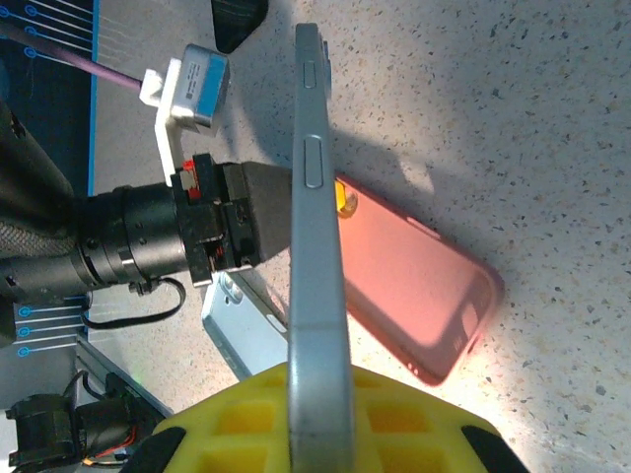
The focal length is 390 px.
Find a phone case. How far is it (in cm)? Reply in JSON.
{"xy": [414, 286], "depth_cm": 22.2}
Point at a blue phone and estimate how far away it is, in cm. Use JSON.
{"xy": [242, 326], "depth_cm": 34.4}
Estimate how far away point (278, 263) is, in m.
0.313
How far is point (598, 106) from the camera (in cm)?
16.2
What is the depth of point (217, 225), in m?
0.198
